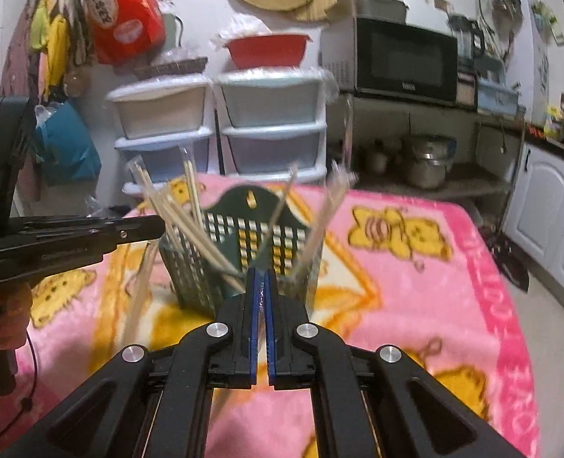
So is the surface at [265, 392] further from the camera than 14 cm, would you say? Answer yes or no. Yes.
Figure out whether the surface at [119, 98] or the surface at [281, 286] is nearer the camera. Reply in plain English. The surface at [281, 286], by the look of it.
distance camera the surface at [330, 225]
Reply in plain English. I'd estimate 52.3 cm.
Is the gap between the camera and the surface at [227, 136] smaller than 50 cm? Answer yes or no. No.
